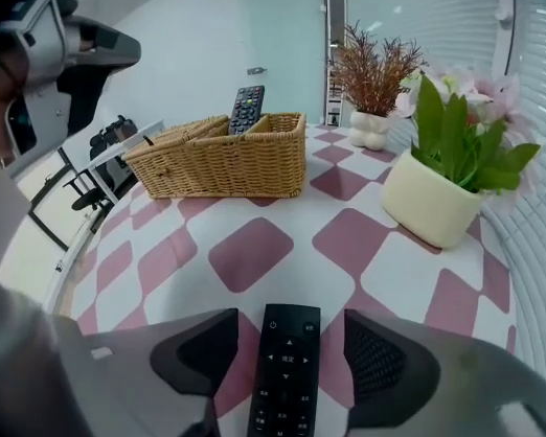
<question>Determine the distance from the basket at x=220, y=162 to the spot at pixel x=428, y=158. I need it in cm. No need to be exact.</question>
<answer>24 cm</answer>
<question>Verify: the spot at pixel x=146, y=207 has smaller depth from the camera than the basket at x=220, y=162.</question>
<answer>no</answer>
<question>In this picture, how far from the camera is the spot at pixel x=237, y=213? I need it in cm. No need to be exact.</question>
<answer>21 cm</answer>
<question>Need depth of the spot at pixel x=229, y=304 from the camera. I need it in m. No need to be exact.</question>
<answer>0.13 m</answer>
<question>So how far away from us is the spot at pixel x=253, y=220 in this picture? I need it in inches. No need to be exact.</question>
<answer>8 in</answer>
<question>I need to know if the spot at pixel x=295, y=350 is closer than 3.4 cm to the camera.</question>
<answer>no</answer>
